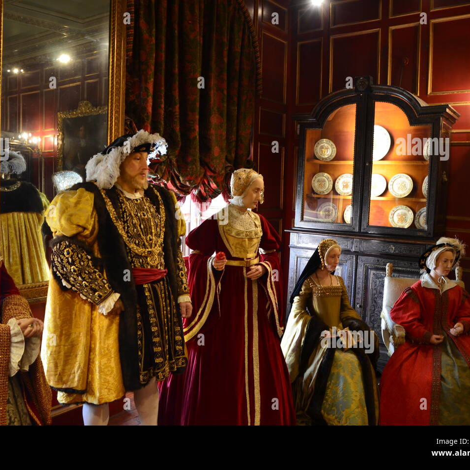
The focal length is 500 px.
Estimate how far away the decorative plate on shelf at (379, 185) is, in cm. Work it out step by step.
Endpoints: (377, 173), (377, 197)
True size ≈ 21.5 cm
Size in pixels = 197 - 173 = 24 px
Depth = focal length * true size / size in pixels = 500 * 21.5 / 24 = 447.9 cm
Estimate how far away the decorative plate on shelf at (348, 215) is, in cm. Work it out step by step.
Endpoints: (348, 204), (347, 224)
True size ≈ 18.2 cm
Size in pixels = sqrt((348 - 347)^2 + (224 - 204)^2) = 20 px
Depth = focal length * true size / size in pixels = 500 * 18.2 / 20 = 455.0 cm
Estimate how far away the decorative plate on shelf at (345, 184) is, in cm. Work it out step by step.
Endpoints: (345, 173), (345, 195)
True size ≈ 21.1 cm
Size in pixels = 195 - 173 = 22 px
Depth = focal length * true size / size in pixels = 500 * 21.1 / 22 = 479.5 cm
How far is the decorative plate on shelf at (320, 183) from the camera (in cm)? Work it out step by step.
Endpoints: (322, 172), (322, 195)
True size ≈ 21.9 cm
Size in pixels = 195 - 172 = 23 px
Depth = focal length * true size / size in pixels = 500 * 21.9 / 23 = 476.1 cm
